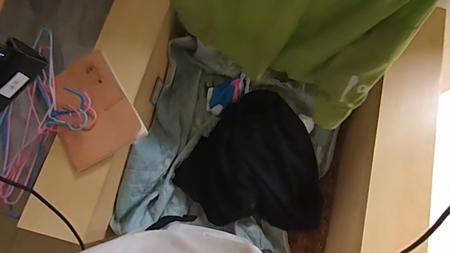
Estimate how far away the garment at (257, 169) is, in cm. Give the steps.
Endpoints: (172, 178), (318, 178)
Physical size ≈ 39.2 cm
Size in pixels = 318 − 172 = 146 px
Focal length ≈ 300 px
Distance = focal length × physical size / size in pixels = 300 × 39.2 / 146 = 80.5 cm
